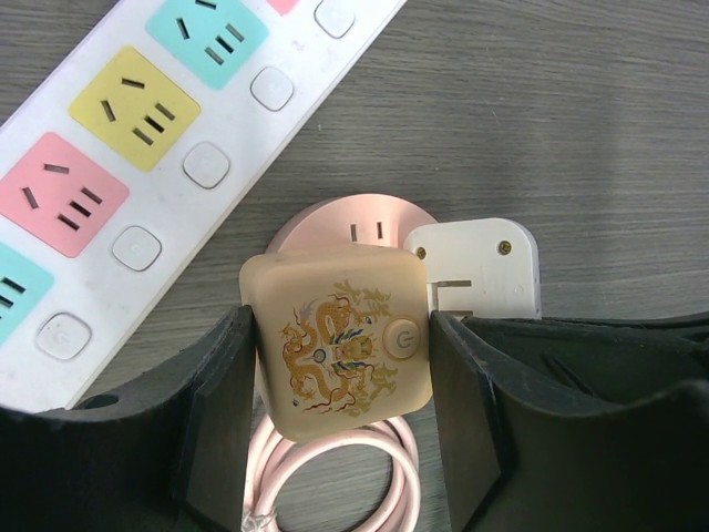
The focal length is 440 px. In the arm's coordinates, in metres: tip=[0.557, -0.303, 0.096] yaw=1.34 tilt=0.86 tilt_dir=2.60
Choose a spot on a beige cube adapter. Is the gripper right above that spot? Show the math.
Beige cube adapter: at (338, 344)
Spot straight below the gripper: (345, 321)
Offset right in the picture ≈ -0.007 m
Offset up in the picture ≈ -0.004 m
Picture right, in the arm's axes = (cos(yaw), sin(yaw)) = (cos(1.34), sin(1.34)) = (0.229, 0.973)
Picture up, in the arm's axes = (-sin(yaw), cos(yaw)) = (-0.973, 0.229)
Move = offset right × picture right + offset up × picture up = -0.007 × (0.229, 0.973) + (-0.004) × (-0.973, 0.229) = (0.002, -0.008) m
Goal = tip + move = (0.557, -0.303) + (0.002, -0.008) = (0.559, -0.311) m
Distance to move = √(0.002² + (-0.008)²) = 0.008 m
Lined up (within 0.02 m)? 0.008 < 0.02, so yes
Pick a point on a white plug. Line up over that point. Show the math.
White plug: at (474, 266)
Spot straight below the gripper: (345, 321)
Offset right in the picture ≈ 0.061 m
Offset up in the picture ≈ 0.016 m
Picture right, in the arm's axes = (cos(yaw), sin(yaw)) = (cos(1.34), sin(1.34)) = (0.229, 0.973)
Picture up, in the arm's axes = (-sin(yaw), cos(yaw)) = (-0.973, 0.229)
Move = offset right × picture right + offset up × picture up = 0.061 × (0.229, 0.973) + 0.016 × (-0.973, 0.229) = (-0.002, 0.063) m
Goal = tip + move = (0.557, -0.303) + (-0.002, 0.063) = (0.555, -0.240) m
Distance to move = √((-0.002)² + 0.063²) = 0.063 m
Lined up to begin with (within 0.02 m)? 0.063 ≥ 0.02, so no
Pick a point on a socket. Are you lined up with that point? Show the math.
Socket: at (343, 216)
Spot straight below the gripper: (345, 321)
Offset right in the picture ≈ 0.015 m
Offset up in the picture ≈ 0.038 m
Picture right, in the arm's axes = (cos(yaw), sin(yaw)) = (cos(1.34), sin(1.34)) = (0.229, 0.973)
Picture up, in the arm's axes = (-sin(yaw), cos(yaw)) = (-0.973, 0.229)
Move = offset right × picture right + offset up × picture up = 0.015 × (0.229, 0.973) + 0.038 × (-0.973, 0.229) = (-0.034, 0.023) m
Goal = tip + move = (0.557, -0.303) + (-0.034, 0.023) = (0.523, -0.280) m
Distance to move = √((-0.034)² + 0.023²) = 0.041 m
Lined up (within 0.02 m)? 0.041 ≥ 0.02, so no
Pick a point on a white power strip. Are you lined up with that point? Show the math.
White power strip: at (144, 144)
Spot straight below the gripper: (345, 321)
Offset right in the picture ≈ -0.065 m
Offset up in the picture ≈ 0.064 m
Picture right, in the arm's axes = (cos(yaw), sin(yaw)) = (cos(1.34), sin(1.34)) = (0.229, 0.973)
Picture up, in the arm's axes = (-sin(yaw), cos(yaw)) = (-0.973, 0.229)
Move = offset right × picture right + offset up × picture up = -0.065 × (0.229, 0.973) + 0.064 × (-0.973, 0.229) = (-0.077, -0.049) m
Goal = tip + move = (0.557, -0.303) + (-0.077, -0.049) = (0.480, -0.352) m
Distance to move = √((-0.077)² + (-0.049)²) = 0.091 m
Lined up (within 0.02 m)? 0.091 ≥ 0.02, so no
